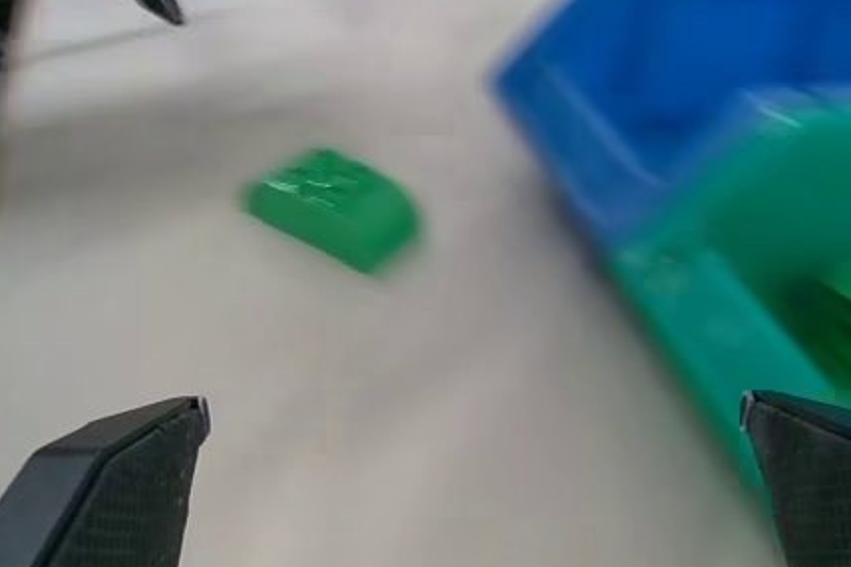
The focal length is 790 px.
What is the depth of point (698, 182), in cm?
21.9
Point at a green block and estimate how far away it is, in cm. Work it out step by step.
Position in the image: (327, 199)
Edges: (276, 173), (408, 241)
Span in pixels = √((408 − 276)² + (241 − 173)²) = 148 px
Real span ≈ 5.2 cm
Distance = focal length × real span / span in pixels = 790 × 5.2 / 148 = 27.8 cm
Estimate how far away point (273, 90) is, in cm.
34.9
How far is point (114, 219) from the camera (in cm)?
27.5
